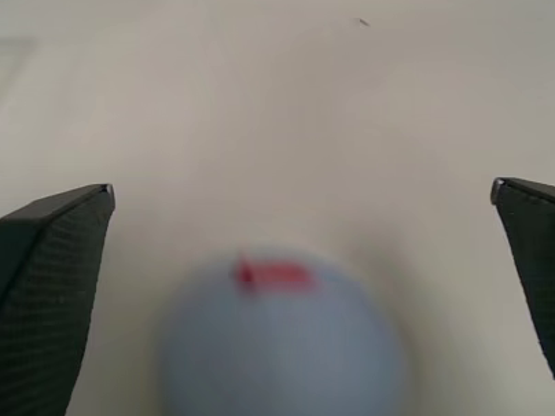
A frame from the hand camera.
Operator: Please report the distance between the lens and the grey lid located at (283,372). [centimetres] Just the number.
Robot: 11.7
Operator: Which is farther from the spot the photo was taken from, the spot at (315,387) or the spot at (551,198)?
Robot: spot at (315,387)
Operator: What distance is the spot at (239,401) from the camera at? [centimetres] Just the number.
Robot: 11.4
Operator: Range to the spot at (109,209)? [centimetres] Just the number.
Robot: 10.1
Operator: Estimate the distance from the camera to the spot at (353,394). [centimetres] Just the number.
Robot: 11.7
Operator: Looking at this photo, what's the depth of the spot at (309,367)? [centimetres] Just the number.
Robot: 11.9
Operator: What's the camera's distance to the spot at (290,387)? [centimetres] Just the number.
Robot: 11.5
